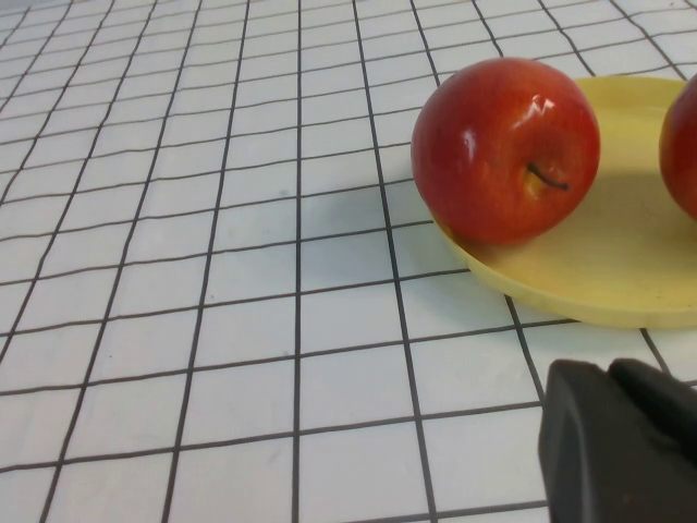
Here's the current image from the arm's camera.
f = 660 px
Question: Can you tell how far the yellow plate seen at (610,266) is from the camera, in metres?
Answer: 0.300

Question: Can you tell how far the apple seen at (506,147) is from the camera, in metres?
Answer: 0.267

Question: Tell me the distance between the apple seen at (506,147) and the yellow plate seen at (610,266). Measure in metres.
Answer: 0.079

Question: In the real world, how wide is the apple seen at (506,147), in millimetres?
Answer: 79

